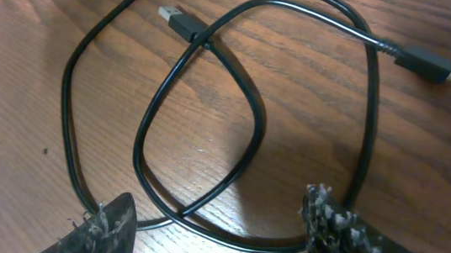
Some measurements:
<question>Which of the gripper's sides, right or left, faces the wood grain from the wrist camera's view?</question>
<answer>Left</answer>
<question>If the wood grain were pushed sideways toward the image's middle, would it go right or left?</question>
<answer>Right</answer>
